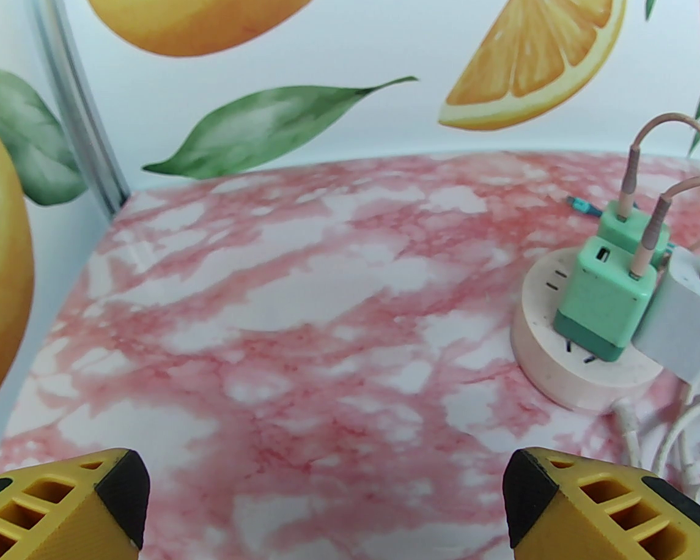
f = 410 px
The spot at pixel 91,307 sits 28 cm from the camera.
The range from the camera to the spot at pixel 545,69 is 35 cm.
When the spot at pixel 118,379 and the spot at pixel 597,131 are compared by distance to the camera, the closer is the spot at pixel 118,379.
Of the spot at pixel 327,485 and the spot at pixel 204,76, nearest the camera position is the spot at pixel 327,485.
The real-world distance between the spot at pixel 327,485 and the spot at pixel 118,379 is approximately 15 cm.
